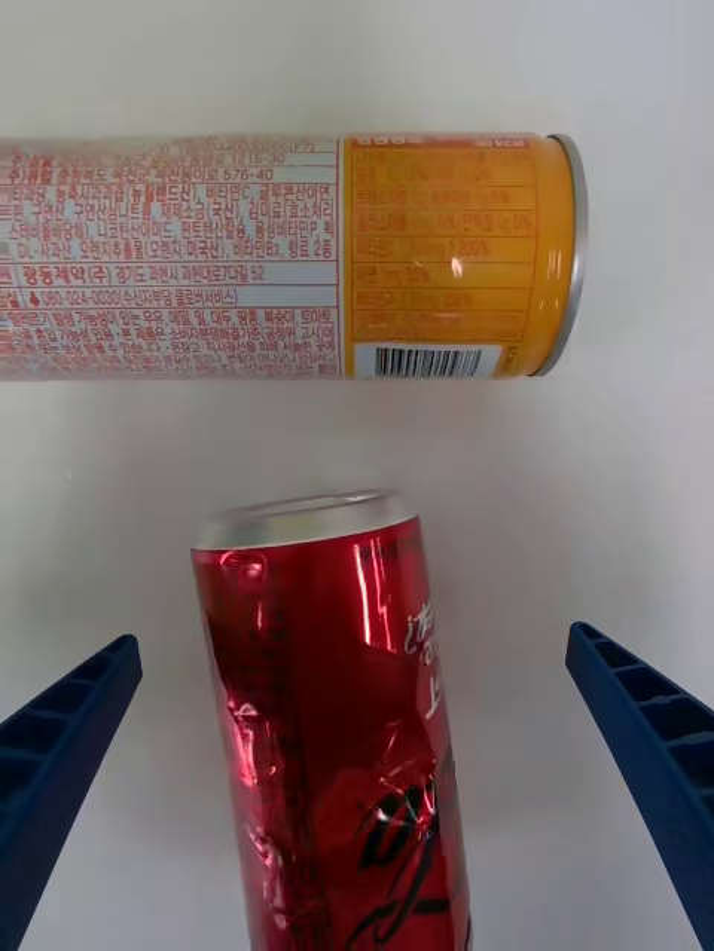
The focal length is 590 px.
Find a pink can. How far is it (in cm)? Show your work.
Pixel: (281, 256)
Edges: (293, 138), (293, 376)
Apparent size = 376 - 138 = 238 px
Actual size: about 4.7 cm
Distance = focal length * actual size / apparent size = 590 * 4.7 / 238 = 11.7 cm
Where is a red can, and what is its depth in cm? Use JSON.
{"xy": [336, 713], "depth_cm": 11.3}
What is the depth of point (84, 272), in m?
0.11
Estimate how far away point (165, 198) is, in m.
0.11
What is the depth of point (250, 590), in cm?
11.2
